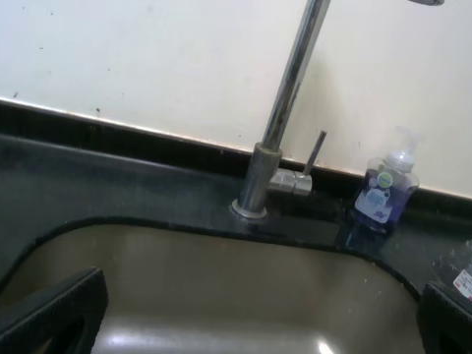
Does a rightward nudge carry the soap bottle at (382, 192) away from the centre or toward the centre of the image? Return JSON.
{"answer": "away from the centre"}
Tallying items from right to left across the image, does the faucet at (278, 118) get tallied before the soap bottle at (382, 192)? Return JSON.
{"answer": "no"}
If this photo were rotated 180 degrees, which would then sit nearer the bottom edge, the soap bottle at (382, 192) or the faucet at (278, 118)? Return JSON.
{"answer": "the faucet"}
